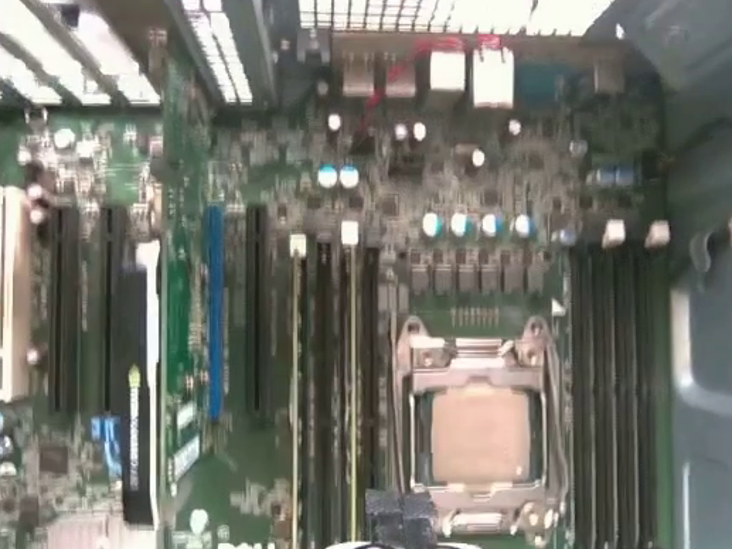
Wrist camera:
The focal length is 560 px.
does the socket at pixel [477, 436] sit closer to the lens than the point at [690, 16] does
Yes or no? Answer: No.
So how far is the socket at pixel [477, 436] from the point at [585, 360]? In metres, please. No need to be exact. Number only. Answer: 0.06
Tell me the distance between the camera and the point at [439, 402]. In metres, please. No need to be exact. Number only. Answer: 0.24
